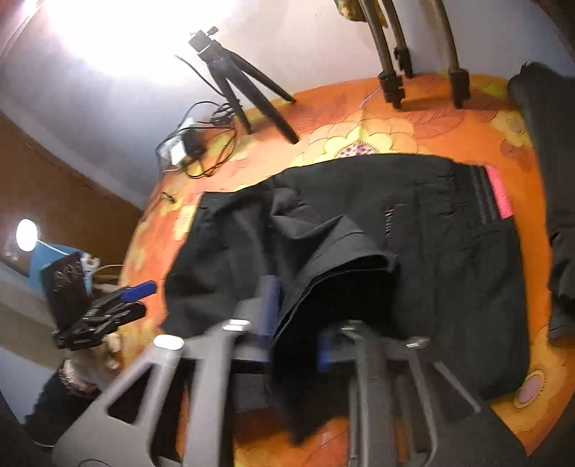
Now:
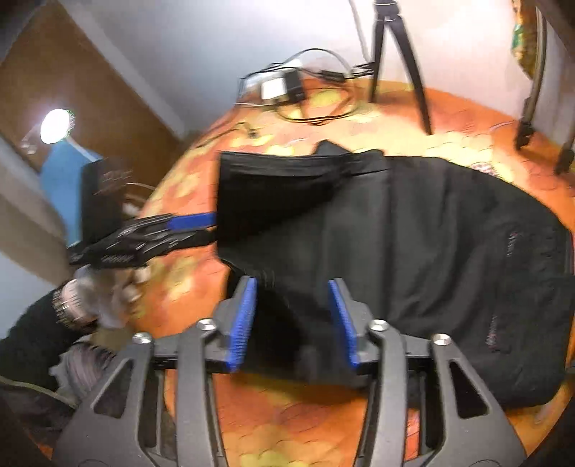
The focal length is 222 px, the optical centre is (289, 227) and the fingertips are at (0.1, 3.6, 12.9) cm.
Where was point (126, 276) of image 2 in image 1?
[102, 349]
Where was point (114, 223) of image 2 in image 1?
[80, 308]
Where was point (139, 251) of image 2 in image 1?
[94, 333]
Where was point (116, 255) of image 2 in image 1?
[82, 338]
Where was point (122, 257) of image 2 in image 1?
[85, 339]
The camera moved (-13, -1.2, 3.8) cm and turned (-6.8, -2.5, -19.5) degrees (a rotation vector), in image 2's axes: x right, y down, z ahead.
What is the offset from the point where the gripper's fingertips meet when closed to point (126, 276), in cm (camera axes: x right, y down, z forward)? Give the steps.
In image 1: (102, 349)
Lens distortion: too large to triangulate
Depth ~ 19.8 cm
Right of the camera ~ -18.6 cm
Down from the camera ~ 5.6 cm
From the fingertips = (right, down, depth) - fingertips = (-18.6, 5.6, 19.8) - (0.1, 3.6, 12.9) = (-18.7, 2.0, 6.9) cm
Is that point where the fingertips would close? no
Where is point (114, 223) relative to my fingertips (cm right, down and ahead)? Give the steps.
In image 1: (80, 308)
Lens distortion: too large to triangulate
Depth ~ 18.3 cm
Right of the camera ~ -18.7 cm
Down from the camera ~ -0.4 cm
From the fingertips = (right, down, depth) - fingertips = (-18.7, -0.4, 18.3) - (0.1, 3.6, 12.9) = (-18.8, -4.0, 5.4) cm
Is that point where the fingertips would close? no
